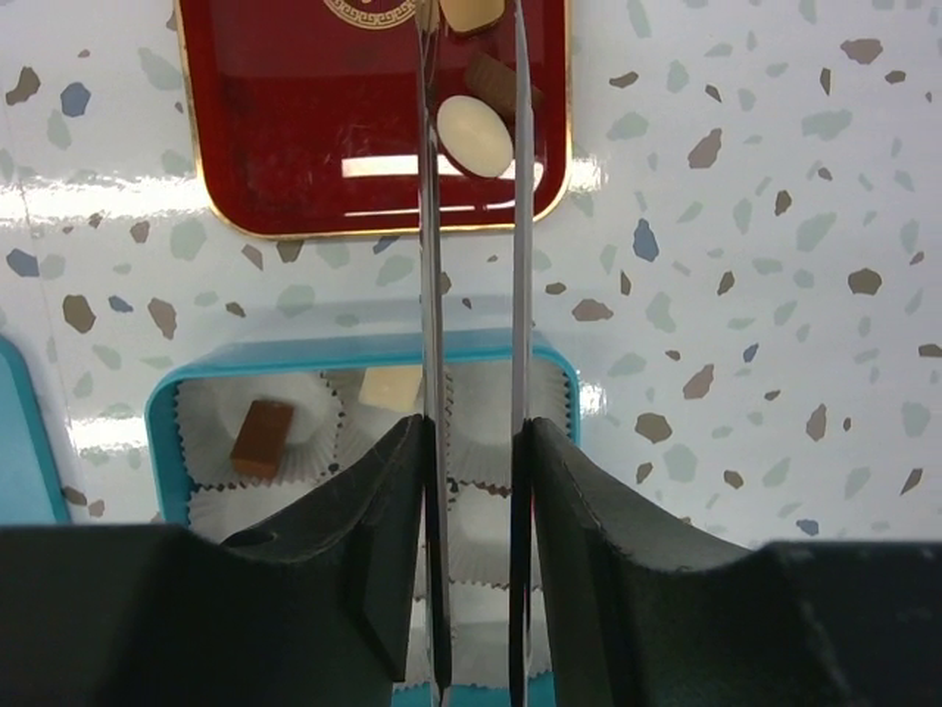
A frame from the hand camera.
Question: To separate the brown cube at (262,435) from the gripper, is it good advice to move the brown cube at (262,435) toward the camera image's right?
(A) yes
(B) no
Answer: B

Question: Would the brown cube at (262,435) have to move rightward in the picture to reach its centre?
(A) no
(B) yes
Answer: B

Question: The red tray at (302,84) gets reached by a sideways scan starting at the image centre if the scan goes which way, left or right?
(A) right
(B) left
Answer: B

